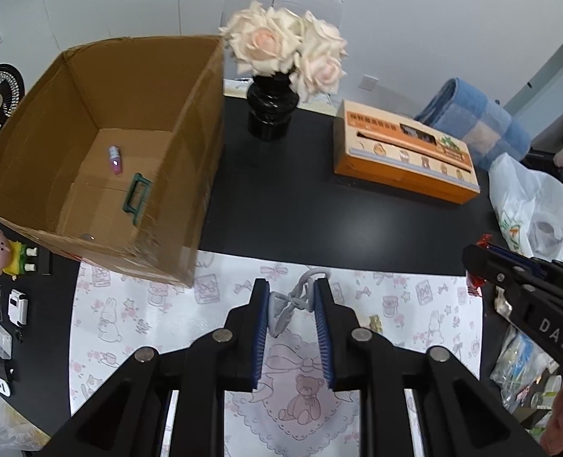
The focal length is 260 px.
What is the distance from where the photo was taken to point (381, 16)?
0.756 meters

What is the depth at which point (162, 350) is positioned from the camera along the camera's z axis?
31.1cm

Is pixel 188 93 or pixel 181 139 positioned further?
pixel 188 93

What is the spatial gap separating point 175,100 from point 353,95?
1179 millimetres

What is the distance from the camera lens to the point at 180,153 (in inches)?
7.98

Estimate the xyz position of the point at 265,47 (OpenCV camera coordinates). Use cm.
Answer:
(-2.1, -21.7, 25.5)

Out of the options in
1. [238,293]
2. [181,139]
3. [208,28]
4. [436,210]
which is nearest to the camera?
[181,139]

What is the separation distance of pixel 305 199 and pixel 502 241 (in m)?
0.522

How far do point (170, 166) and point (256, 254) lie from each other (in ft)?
0.716

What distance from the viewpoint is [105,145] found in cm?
38.4

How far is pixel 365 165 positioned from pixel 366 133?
58mm

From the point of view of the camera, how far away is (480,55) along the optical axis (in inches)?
30.48

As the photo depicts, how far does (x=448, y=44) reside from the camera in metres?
0.789

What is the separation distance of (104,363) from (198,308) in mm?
186

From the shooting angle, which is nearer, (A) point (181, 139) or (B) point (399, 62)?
(A) point (181, 139)

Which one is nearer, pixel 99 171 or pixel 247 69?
pixel 247 69

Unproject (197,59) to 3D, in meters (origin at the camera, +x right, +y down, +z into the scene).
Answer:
(-0.109, -0.214, 0.265)

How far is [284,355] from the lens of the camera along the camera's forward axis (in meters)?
0.336

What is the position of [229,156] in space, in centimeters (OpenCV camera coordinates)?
(-9.2, -12.4, 43.1)

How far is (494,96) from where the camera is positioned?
3.189 feet

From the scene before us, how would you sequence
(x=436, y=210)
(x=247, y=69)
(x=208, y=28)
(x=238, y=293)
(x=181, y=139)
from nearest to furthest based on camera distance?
(x=181, y=139)
(x=247, y=69)
(x=238, y=293)
(x=436, y=210)
(x=208, y=28)

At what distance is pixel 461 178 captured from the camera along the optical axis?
1.379 ft

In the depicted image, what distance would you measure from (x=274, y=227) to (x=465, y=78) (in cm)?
138.1
